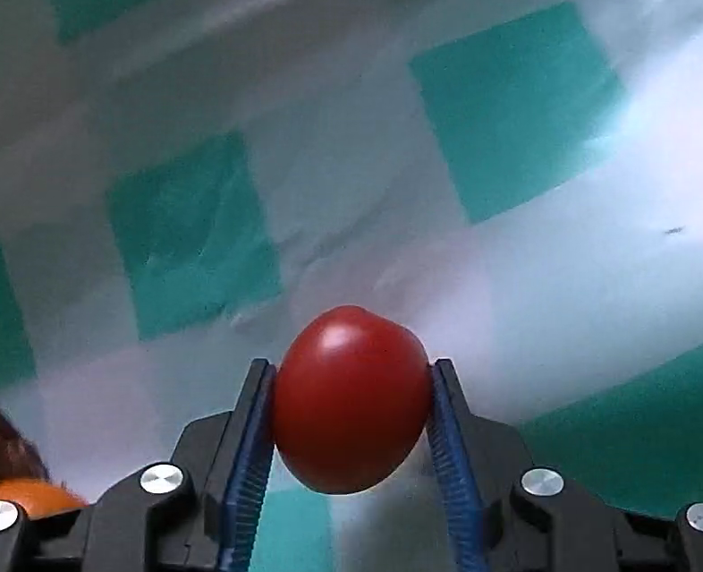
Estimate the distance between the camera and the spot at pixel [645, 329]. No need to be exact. The camera is 0.10 m from the spot at pixel [645, 329].
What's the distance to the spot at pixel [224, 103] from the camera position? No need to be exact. The camera is 0.16 m from the spot at pixel [224, 103].
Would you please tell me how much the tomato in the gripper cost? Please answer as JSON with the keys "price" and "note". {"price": null, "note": "Sorry, the price can't be told from the photo."}
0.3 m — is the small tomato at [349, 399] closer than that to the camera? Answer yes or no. yes
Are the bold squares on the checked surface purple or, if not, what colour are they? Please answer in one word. Green
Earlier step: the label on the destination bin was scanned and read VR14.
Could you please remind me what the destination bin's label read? The destination bin's label read VR14.
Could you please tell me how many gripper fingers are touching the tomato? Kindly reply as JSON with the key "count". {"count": 2}
